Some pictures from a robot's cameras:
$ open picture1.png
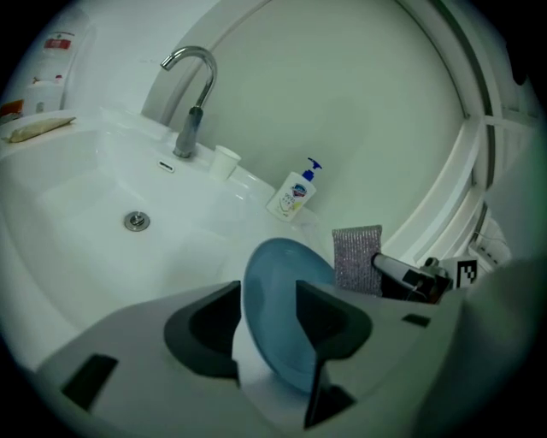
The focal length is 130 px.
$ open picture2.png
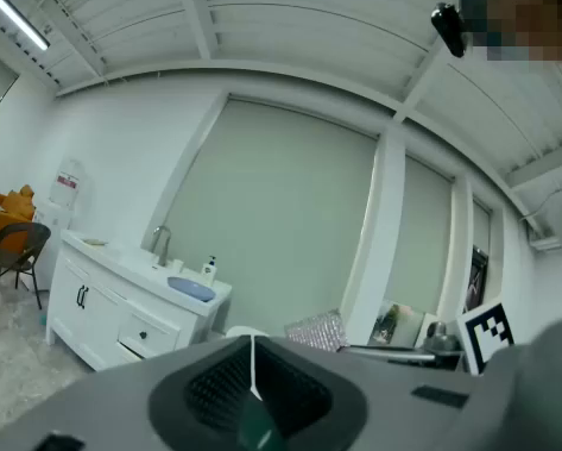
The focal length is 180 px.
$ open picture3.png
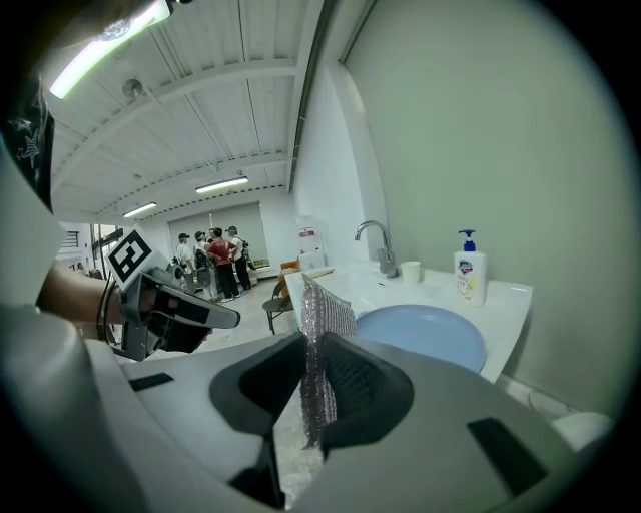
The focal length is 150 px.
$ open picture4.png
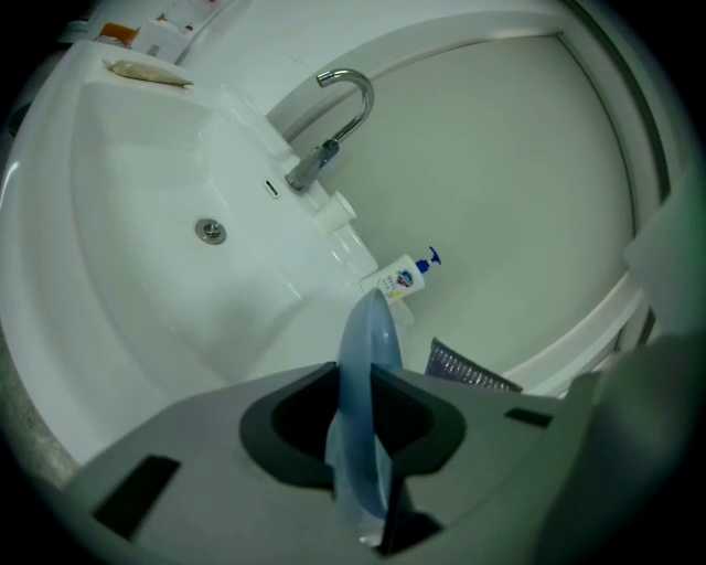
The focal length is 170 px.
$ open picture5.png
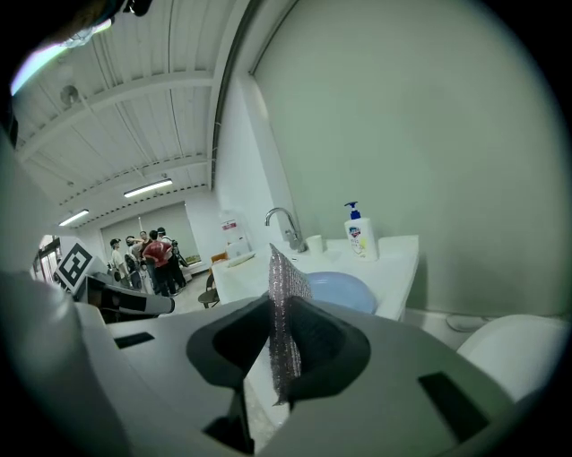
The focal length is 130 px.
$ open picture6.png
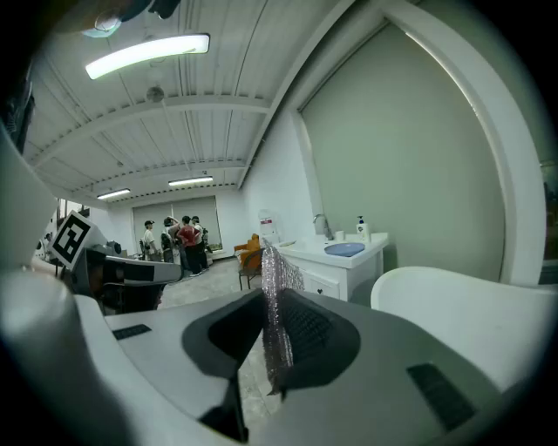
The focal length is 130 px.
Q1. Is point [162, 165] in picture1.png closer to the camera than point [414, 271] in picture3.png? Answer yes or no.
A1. Yes.

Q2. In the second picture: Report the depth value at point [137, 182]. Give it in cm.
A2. 121.6 centimetres.

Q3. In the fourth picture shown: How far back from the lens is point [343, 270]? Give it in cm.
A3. 39.4 centimetres.

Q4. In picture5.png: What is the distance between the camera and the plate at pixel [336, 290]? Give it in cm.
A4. 29.5 centimetres.

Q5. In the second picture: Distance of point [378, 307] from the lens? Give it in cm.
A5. 113.9 centimetres.

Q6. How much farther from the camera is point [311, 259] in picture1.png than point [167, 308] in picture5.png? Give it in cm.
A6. 11.2 centimetres.

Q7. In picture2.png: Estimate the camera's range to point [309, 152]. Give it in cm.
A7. 161.1 centimetres.

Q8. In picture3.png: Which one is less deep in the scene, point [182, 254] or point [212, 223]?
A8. Point [182, 254].

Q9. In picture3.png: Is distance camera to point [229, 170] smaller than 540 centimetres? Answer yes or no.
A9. Yes.

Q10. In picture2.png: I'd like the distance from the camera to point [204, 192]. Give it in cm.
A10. 141.0 centimetres.

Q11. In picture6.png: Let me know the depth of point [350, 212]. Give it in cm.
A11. 118.8 centimetres.

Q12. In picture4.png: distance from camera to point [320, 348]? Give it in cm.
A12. 29.7 centimetres.

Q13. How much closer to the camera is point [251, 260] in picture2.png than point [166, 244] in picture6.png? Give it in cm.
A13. 144.2 centimetres.

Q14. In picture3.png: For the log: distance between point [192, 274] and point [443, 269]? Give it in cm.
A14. 389.8 centimetres.

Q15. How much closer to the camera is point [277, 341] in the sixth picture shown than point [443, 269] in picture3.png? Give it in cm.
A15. 46.6 centimetres.

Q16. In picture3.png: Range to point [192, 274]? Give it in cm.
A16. 270.8 centimetres.

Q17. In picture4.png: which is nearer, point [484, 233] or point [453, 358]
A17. Point [453, 358].

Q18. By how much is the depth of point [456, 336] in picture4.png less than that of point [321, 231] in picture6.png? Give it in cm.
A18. 82.8 centimetres.

